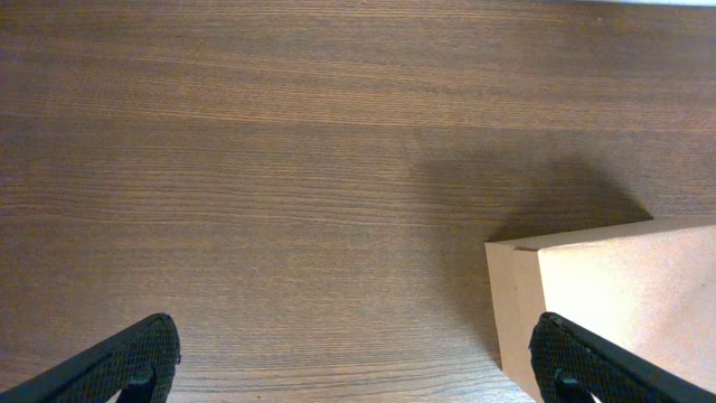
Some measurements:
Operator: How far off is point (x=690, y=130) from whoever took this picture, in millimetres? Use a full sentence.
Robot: In this image, the depth of point (x=690, y=130) is roughly 402 millimetres.
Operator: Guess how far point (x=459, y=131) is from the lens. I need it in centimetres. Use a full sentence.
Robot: The depth of point (x=459, y=131) is 38.6 centimetres.
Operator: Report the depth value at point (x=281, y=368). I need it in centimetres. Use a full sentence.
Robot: Seen from the camera, point (x=281, y=368) lies at a depth of 35.3 centimetres.
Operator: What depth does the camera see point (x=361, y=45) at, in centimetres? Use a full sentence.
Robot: Point (x=361, y=45) sits 38.8 centimetres from the camera.
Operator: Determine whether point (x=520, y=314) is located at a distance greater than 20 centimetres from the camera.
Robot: Yes.
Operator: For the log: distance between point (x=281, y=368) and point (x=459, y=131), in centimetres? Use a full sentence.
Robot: Measured point to point, point (x=281, y=368) and point (x=459, y=131) are 30.2 centimetres apart.
